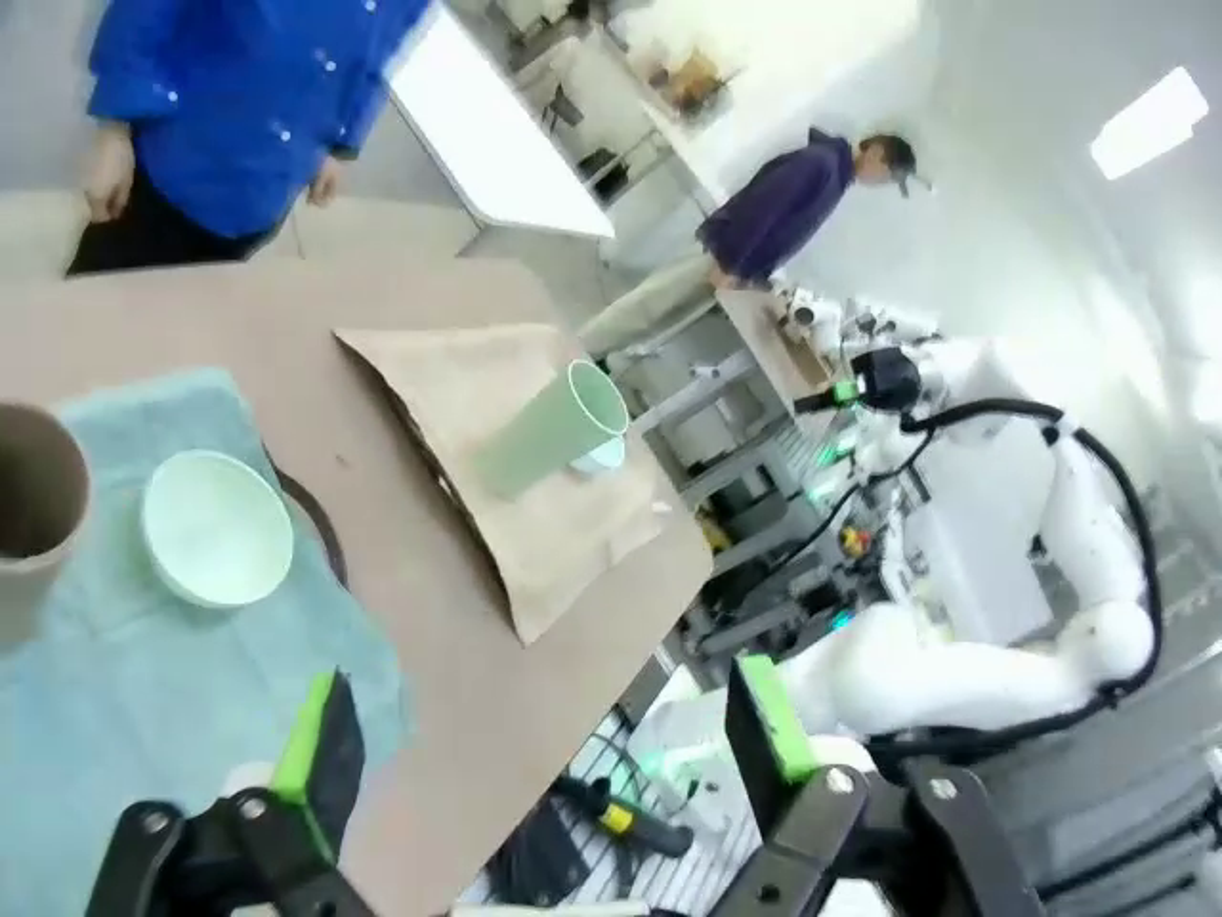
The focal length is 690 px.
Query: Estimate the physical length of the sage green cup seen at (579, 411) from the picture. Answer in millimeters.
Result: About 170 millimeters.
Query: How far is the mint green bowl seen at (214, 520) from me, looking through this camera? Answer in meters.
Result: About 0.44 meters.
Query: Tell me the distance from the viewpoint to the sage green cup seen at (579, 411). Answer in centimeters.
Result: About 66 centimeters.
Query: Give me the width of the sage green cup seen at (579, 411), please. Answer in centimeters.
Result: About 7 centimeters.
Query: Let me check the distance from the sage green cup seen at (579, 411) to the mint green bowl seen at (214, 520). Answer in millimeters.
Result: About 349 millimeters.
